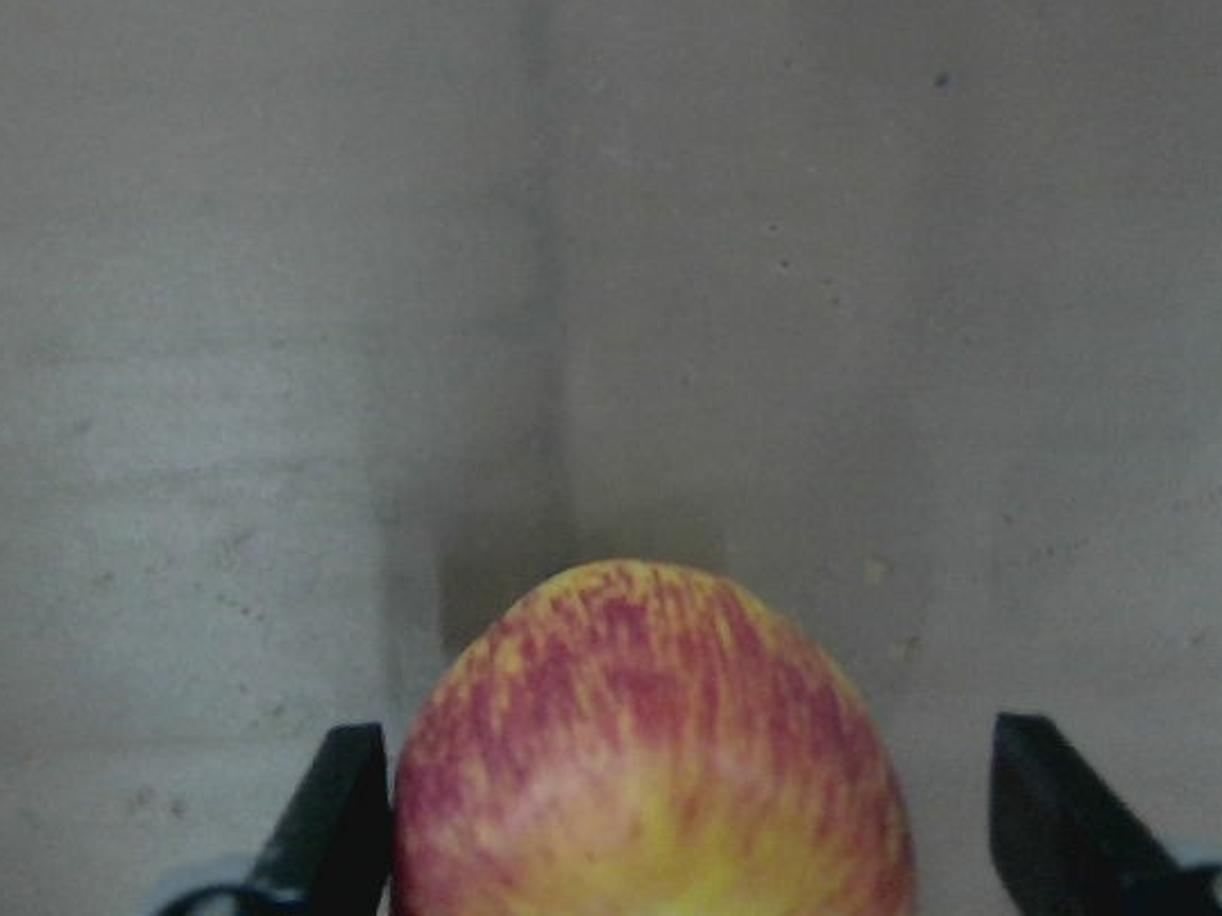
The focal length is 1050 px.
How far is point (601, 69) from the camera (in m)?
0.15
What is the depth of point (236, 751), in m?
0.16
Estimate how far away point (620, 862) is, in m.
0.11
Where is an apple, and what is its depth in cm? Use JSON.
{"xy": [640, 747], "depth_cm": 11.0}
